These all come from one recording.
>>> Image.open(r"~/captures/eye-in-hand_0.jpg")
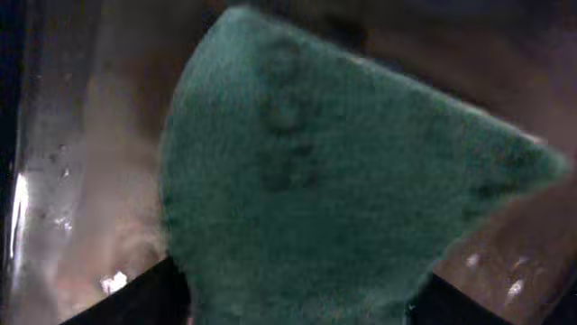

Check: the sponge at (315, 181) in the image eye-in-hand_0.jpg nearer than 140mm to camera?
Yes
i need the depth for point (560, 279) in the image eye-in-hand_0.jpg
97mm
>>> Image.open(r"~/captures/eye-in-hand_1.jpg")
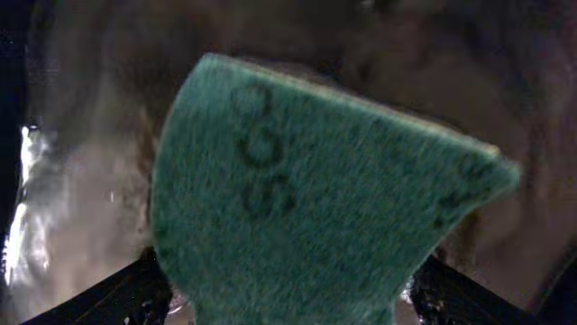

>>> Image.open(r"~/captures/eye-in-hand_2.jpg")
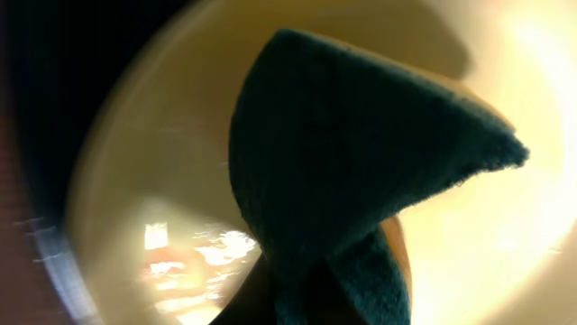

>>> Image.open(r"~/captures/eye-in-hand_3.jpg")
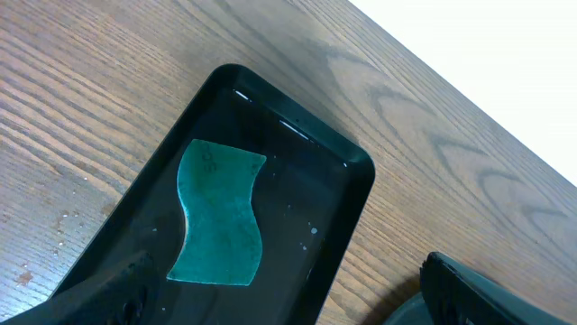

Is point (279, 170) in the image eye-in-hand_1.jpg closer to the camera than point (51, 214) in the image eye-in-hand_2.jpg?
Yes
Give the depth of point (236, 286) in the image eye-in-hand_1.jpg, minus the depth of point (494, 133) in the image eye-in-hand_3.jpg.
-374mm
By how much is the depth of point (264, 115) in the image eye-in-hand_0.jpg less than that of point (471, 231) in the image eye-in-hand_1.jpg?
21mm
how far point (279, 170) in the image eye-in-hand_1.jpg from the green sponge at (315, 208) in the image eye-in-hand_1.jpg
11mm
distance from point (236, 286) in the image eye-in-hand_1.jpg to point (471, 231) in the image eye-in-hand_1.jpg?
77mm
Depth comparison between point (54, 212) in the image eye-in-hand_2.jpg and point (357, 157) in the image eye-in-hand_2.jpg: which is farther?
Point (54, 212) in the image eye-in-hand_2.jpg
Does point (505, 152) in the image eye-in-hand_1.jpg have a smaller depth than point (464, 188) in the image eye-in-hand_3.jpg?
Yes
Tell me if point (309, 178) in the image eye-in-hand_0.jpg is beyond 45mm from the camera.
Yes
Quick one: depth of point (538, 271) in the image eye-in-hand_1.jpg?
100mm
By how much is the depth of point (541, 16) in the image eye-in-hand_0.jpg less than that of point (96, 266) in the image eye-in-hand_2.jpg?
24mm
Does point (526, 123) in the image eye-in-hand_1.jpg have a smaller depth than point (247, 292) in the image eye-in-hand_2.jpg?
No
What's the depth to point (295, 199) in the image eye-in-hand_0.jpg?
78mm
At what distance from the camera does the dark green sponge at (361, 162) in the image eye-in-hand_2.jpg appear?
70mm
